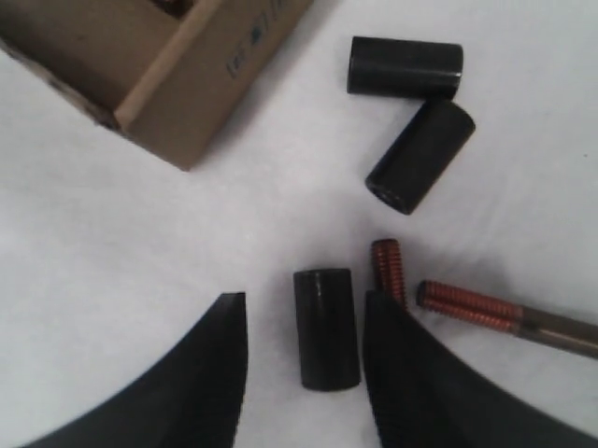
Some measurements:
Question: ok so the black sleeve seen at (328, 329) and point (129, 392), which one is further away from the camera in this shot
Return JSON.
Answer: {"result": "black sleeve seen at (328, 329)"}

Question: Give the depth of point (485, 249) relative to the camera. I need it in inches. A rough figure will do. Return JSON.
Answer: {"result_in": 6}

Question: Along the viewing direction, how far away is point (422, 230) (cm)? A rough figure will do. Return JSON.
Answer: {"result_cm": 14}

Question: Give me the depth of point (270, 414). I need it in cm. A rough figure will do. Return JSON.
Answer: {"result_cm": 14}

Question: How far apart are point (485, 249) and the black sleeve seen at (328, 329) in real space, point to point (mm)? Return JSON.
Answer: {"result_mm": 56}

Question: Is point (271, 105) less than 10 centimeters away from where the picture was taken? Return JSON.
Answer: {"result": false}

